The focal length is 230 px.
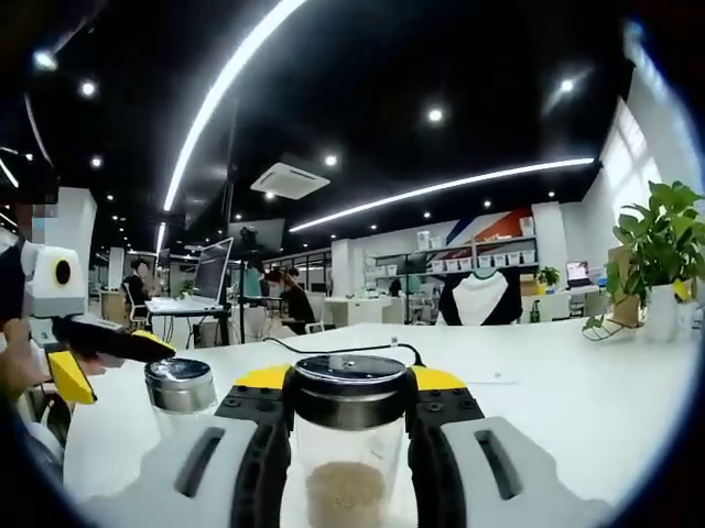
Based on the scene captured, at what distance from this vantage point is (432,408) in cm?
6.5

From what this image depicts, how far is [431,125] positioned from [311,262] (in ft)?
14.09

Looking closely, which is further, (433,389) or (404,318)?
(404,318)

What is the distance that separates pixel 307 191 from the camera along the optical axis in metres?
3.61

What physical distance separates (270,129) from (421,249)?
13.591 feet

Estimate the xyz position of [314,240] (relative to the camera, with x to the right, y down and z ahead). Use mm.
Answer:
(-873, -576, 5723)

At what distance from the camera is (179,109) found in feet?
5.30

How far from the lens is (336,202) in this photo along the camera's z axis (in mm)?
4755

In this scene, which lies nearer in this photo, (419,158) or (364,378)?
(364,378)

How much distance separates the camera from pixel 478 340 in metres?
0.63

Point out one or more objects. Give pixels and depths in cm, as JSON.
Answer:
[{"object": "bottle", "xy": [348, 462], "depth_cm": 7.6}]

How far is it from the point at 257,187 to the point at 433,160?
110.21 inches

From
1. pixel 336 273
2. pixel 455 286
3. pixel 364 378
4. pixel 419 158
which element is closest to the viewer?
pixel 364 378

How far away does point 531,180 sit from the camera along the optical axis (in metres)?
3.40

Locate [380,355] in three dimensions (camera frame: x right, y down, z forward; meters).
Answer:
(0.082, 0.244, 0.575)

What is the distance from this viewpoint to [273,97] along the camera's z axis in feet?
6.14

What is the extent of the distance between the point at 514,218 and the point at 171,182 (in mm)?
6502

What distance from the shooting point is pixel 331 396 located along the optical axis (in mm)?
82
